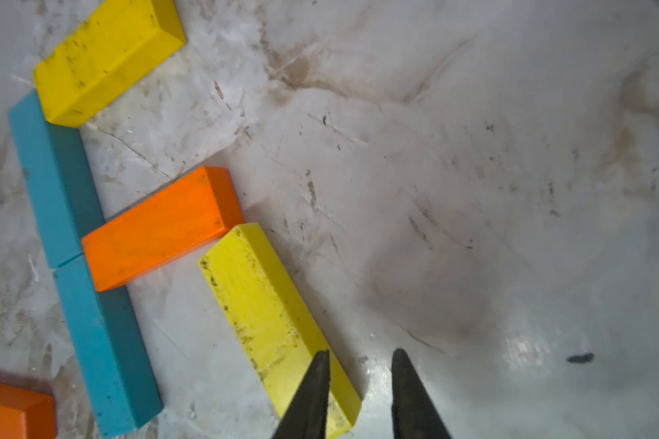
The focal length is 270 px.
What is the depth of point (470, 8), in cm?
10.0
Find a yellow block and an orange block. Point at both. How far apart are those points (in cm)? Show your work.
Yellow block: pixel (131, 33), depth ≈ 12.5 cm
Orange block: pixel (188, 214), depth ≈ 12.2 cm
Difference in the image plane ≈ 8.3 cm
Depth difference = 12.5 - 12.2 = 0.3 cm
Total distance = sqrt(difference in the image plane^2 + depth difference^2) = sqrt(8.3^2 + 0.3^2) = 8.3 cm
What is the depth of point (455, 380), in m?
0.11
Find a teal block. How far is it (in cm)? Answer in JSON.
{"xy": [115, 368], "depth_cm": 13.7}
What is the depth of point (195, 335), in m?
0.14
